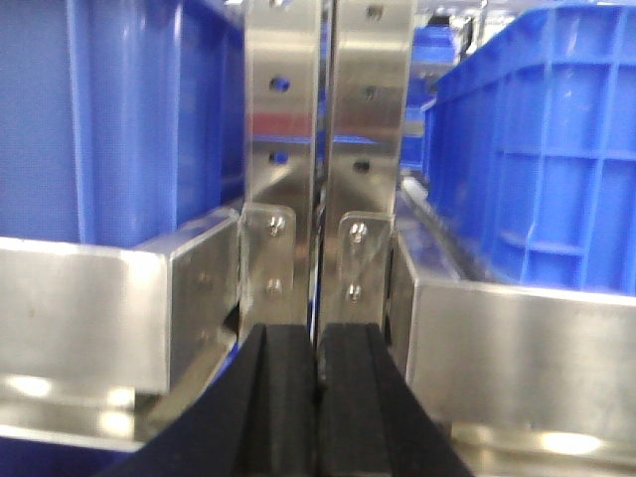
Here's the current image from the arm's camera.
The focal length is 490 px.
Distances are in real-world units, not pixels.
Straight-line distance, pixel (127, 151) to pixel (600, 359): 26.8 centimeters.
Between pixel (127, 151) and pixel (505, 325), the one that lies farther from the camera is pixel (127, 151).
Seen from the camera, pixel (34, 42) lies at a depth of 26.9 centimeters.
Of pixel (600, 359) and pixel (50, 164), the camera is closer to pixel (600, 359).
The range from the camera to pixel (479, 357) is 24.3 centimeters.
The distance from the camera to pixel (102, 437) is 25.9 centimeters.
